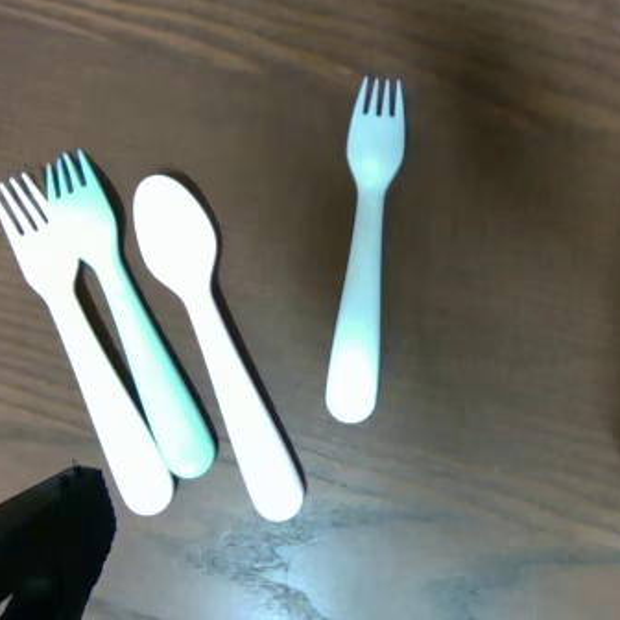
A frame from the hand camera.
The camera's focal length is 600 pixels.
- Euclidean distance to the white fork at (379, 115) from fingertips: 21.7 centimetres
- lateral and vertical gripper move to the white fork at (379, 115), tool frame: left 0.1 centimetres / up 2.2 centimetres
